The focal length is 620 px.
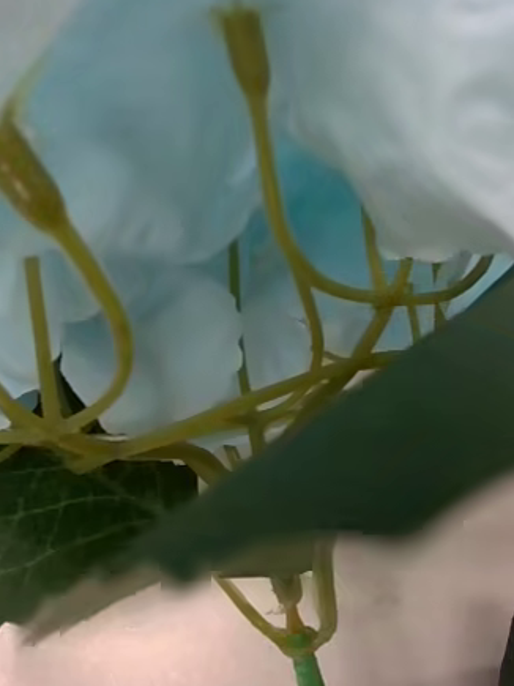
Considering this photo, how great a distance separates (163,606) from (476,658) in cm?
7.1

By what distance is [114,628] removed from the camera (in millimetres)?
131

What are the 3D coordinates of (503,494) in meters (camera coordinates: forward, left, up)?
(0.141, -0.055, -0.034)

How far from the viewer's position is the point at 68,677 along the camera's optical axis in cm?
13.0

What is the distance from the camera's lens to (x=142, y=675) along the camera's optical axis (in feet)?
0.434

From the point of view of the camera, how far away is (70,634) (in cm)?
13.0

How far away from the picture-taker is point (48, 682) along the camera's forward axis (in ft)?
0.426

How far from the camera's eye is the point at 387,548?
0.138 meters

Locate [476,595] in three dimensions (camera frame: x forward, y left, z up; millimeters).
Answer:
(141, -49, -56)

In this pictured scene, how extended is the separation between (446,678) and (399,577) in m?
0.026

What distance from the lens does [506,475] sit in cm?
14.0

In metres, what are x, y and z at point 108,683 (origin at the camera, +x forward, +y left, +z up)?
(0.131, 0.032, -0.072)

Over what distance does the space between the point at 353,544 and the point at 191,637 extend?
0.040 m

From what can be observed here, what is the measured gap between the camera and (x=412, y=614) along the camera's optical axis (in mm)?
139

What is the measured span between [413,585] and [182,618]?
5.1 centimetres

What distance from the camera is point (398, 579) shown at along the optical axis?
13.9cm
